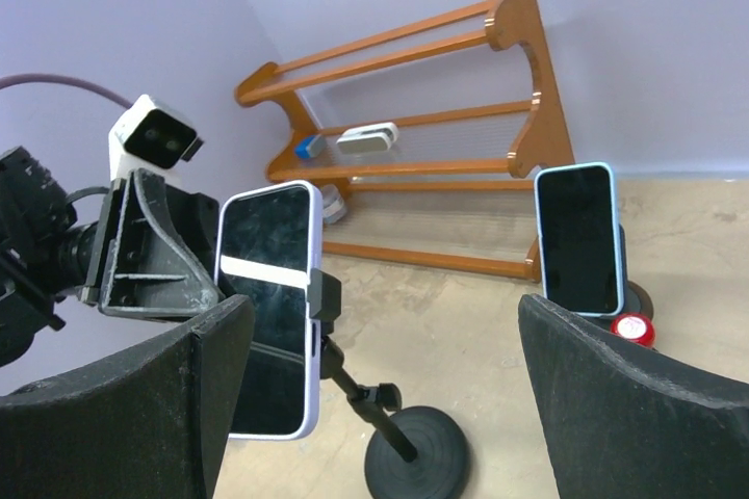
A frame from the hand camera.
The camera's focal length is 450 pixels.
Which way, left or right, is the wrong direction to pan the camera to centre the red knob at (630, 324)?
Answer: Left
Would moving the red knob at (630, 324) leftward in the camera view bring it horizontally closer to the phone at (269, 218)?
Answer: Yes
